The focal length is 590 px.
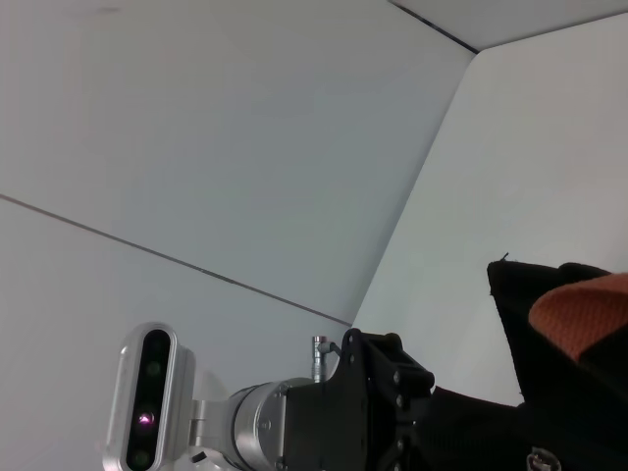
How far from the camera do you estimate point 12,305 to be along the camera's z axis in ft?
2.293

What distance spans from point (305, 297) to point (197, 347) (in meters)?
0.156

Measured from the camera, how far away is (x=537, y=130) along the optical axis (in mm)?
599

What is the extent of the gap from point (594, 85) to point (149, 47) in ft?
1.569

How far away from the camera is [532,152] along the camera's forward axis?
1.940ft

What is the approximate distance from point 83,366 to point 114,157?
25.9 cm

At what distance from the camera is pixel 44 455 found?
0.738 meters

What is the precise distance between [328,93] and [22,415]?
0.547m

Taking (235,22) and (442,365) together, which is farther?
(235,22)

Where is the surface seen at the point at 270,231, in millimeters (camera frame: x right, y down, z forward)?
(-66, -8, 779)

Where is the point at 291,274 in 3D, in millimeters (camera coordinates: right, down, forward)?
(-39, 50, 798)

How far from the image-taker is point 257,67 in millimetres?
736

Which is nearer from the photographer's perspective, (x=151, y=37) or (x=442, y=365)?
(x=442, y=365)

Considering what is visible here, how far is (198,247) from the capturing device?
29.70 inches

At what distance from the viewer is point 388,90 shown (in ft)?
2.599

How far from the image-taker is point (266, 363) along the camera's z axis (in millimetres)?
809

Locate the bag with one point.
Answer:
(559, 393)

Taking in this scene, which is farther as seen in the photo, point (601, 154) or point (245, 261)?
point (245, 261)
